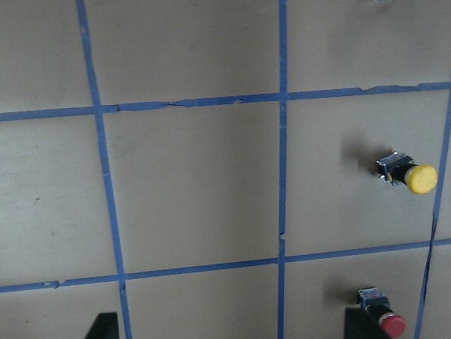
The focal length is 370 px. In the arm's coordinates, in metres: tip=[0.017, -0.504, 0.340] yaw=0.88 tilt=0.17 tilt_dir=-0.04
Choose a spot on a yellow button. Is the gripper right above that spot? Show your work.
Yellow button: pixel (421, 178)
Spot straight below the gripper: (183, 165)
Error right in the image: about 0.290 m
Error up in the image: about -0.015 m
Image right, in the arm's axes = (cos(yaw), sin(yaw)) = (cos(0.88), sin(0.88)) = (0.637, 0.771)
Image up, in the arm's axes = (-sin(yaw), cos(yaw)) = (-0.771, 0.637)
Move = error right * image right + error up * image up = 0.290 * (0.637, 0.771) + (-0.015) * (-0.771, 0.637) = (0.196, 0.214) m
New position = tip + move = (0.017, -0.504) + (0.196, 0.214) = (0.213, -0.290) m
Length of the move = sqrt(0.196^2 + 0.214^2) = 0.290 m
Lined up (within 0.02 m)? 0.290 >= 0.02, so no
